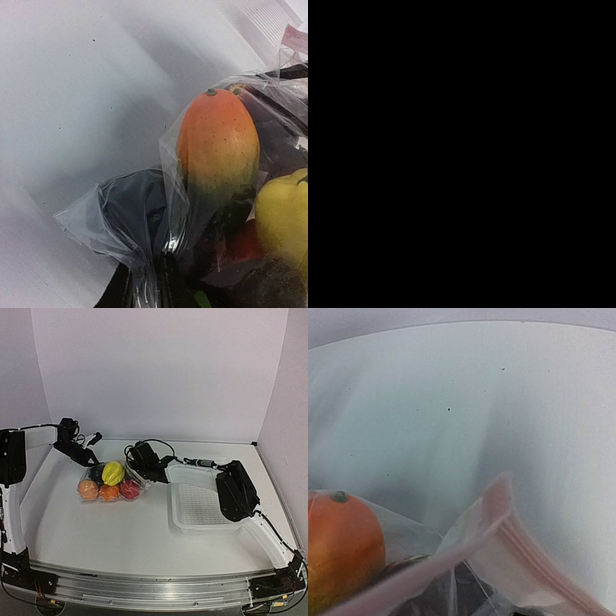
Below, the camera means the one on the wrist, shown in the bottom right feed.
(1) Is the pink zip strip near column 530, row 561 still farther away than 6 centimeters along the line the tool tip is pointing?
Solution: No
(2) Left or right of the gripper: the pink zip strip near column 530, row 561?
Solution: Right
